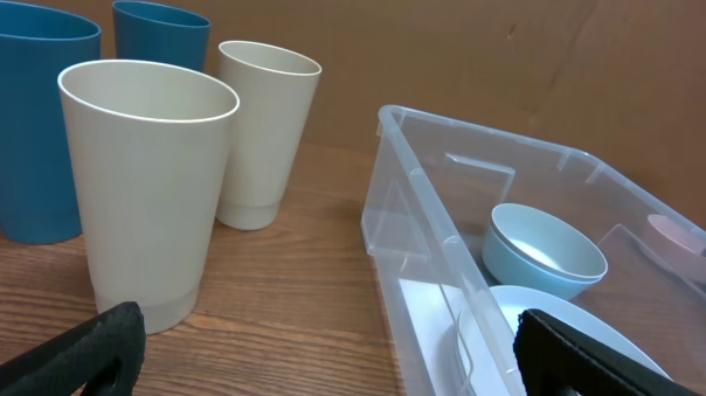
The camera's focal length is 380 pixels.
[request] Please find the distance between the container at (x=457, y=167) and the gripper's fingertips. Use inches. A rough figure will do. Number only.
[reply] 15
[request] Which gripper-frame move puts the fingers right at the blue cup at (x=23, y=41) (inches)? A rough figure will do. Number only. Use signs: + is right and up and forward.
[reply] (-7, 2, 7)
[request] left or right of the gripper, the white plate at (x=517, y=298)?
[reply] right
[request] How far away along the pointing direction is the white plate at (x=517, y=298) from the gripper fingertips (inches)? A rough figure will do. Number only.
[reply] 7
